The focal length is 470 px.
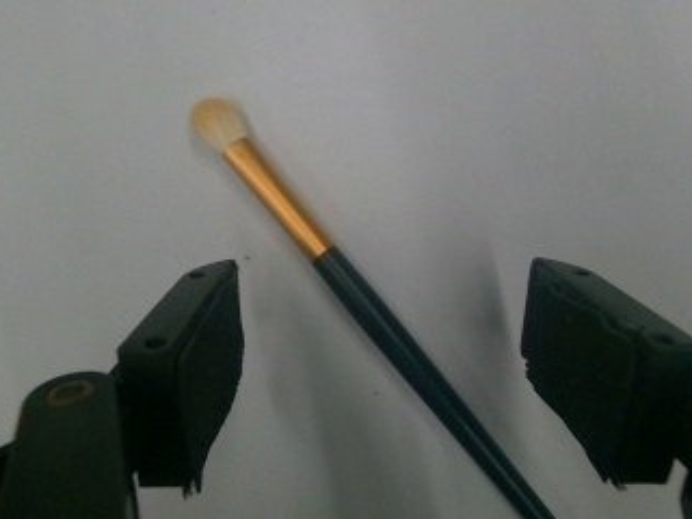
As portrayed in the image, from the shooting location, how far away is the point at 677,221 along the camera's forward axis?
0.375 ft

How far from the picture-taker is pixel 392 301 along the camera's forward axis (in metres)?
0.12

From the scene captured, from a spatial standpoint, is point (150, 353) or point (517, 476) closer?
point (150, 353)

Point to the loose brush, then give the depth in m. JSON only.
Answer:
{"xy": [349, 282], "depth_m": 0.114}

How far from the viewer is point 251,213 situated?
12.0 cm

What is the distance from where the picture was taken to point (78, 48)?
122 mm

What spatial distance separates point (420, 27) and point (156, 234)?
8.5 centimetres

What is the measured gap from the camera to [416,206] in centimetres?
11.8

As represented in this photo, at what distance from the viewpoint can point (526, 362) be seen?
9.7 cm

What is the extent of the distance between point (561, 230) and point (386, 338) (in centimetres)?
5.1

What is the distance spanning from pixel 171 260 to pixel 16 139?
5.3cm

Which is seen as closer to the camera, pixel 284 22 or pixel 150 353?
pixel 150 353

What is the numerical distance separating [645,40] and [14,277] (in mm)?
172

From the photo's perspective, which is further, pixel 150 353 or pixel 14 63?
pixel 14 63

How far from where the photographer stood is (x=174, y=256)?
12.1 centimetres

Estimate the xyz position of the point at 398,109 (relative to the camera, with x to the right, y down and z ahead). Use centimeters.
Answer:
(1.3, -3.8, 11.8)

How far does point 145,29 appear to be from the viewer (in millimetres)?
121

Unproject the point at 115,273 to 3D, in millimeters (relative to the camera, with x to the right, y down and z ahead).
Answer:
(-61, 4, 122)
